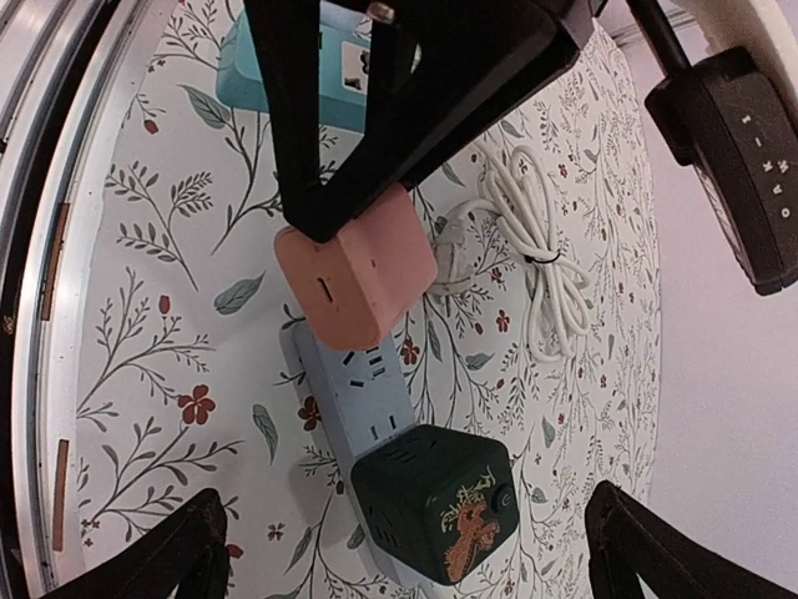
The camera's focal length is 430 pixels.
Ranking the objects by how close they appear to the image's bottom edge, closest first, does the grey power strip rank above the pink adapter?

Yes

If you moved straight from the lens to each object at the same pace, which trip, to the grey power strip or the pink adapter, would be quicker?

The pink adapter

